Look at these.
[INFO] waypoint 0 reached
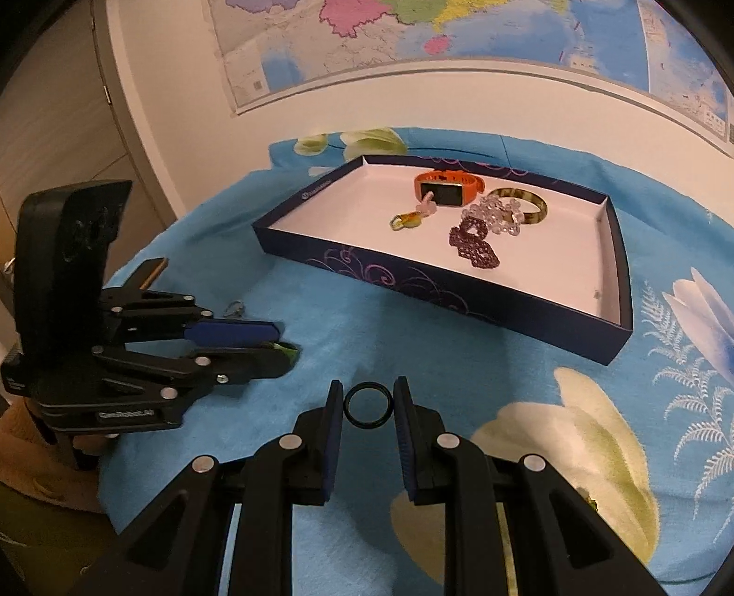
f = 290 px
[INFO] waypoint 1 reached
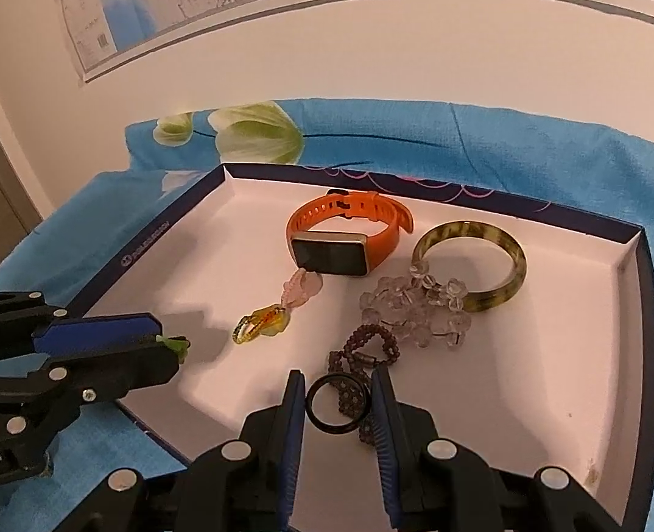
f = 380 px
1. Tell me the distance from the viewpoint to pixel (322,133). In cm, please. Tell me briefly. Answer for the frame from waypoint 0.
I'd say 46.7 cm.
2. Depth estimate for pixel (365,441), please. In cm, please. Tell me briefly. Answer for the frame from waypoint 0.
Depth: 12.2 cm.
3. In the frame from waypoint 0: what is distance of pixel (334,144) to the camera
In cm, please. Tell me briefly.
Somewhere near 44.4 cm.
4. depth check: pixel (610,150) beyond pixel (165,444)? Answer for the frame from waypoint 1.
Yes
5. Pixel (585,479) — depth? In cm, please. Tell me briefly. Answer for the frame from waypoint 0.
It's about 8.0 cm away.
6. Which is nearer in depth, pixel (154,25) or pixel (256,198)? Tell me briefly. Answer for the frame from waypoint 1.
Pixel (256,198) is nearer the lens.
